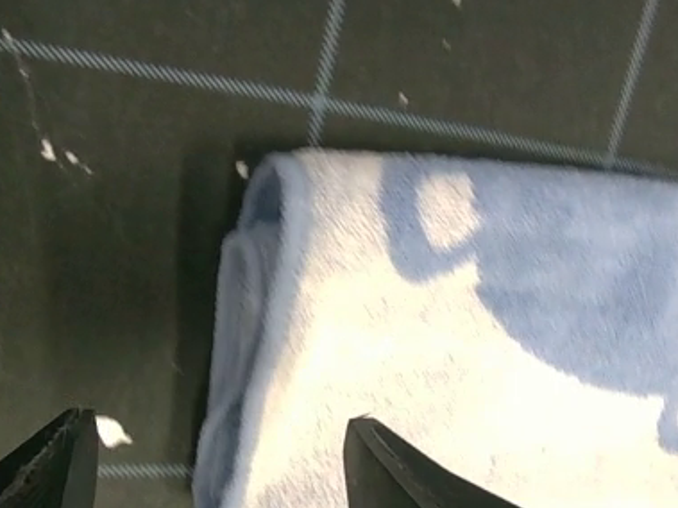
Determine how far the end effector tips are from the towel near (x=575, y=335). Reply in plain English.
125 millimetres in a straight line.
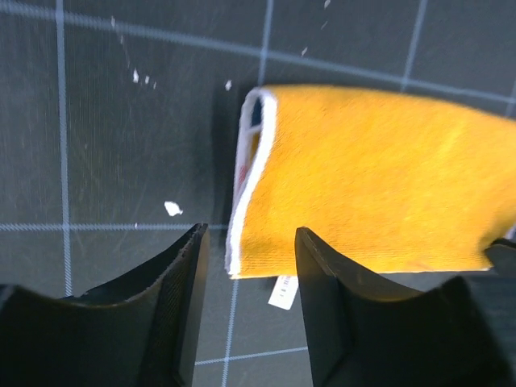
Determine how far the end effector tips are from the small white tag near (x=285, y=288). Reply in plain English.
87 millimetres in a straight line.
